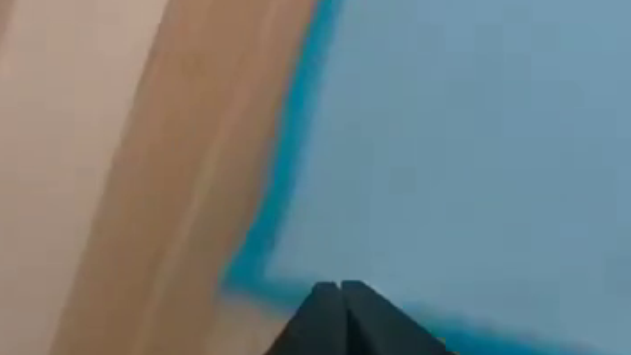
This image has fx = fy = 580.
depth to point x=65, y=88 (mm):
135
depth to point x=503, y=327 (mm):
134
depth to point x=24, y=214 (mm):
133
